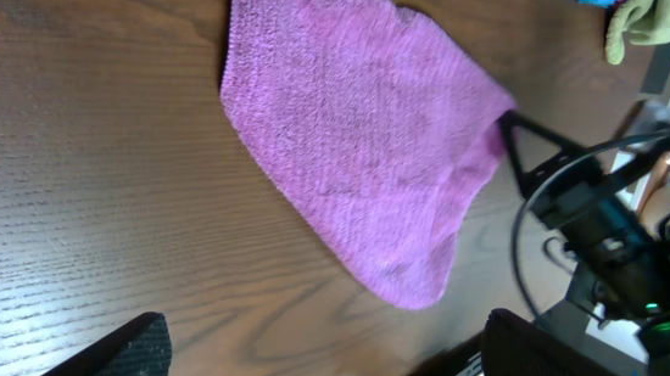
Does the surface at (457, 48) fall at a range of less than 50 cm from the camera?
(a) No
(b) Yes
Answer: b
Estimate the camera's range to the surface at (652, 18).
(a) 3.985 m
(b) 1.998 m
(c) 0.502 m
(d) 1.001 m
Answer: c
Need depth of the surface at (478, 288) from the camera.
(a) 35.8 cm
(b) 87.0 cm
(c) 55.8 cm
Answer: c
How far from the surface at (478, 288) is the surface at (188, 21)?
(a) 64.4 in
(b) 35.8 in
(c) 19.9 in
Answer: c
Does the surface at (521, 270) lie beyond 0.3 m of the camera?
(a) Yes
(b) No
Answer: a
